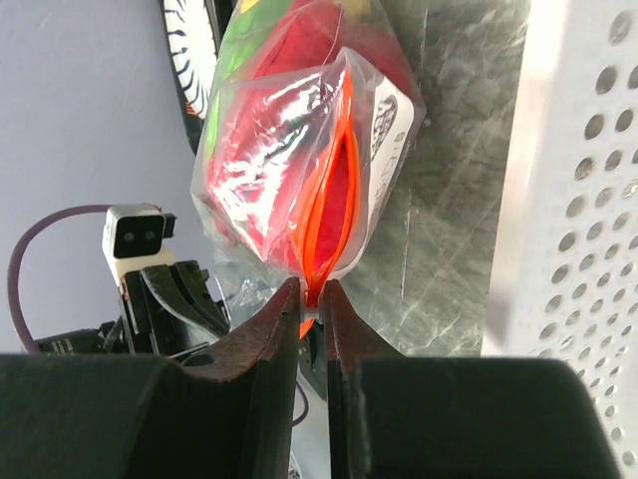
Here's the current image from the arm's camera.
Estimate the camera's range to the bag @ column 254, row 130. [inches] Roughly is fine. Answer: 6in.
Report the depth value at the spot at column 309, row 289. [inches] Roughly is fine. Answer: 6in.
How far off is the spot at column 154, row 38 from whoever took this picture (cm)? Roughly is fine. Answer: 60cm.
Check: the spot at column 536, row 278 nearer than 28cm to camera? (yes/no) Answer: Yes.
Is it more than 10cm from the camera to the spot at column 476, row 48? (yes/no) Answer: Yes.
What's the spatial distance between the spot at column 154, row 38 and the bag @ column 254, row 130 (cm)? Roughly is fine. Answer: 57cm.
